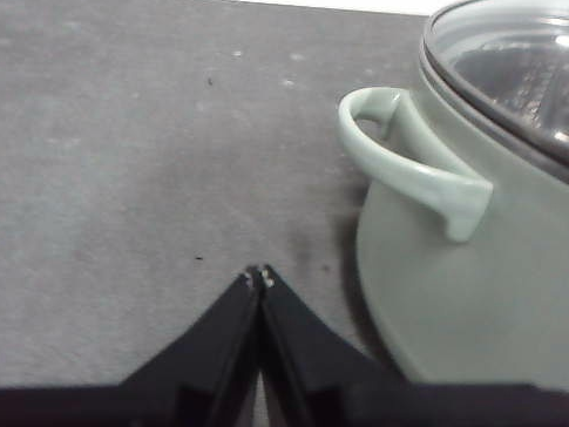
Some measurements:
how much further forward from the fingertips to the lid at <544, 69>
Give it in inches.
7.5 in
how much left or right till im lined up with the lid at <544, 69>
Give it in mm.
162 mm to the right
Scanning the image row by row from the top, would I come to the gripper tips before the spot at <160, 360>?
yes
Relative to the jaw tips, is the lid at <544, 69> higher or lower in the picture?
higher
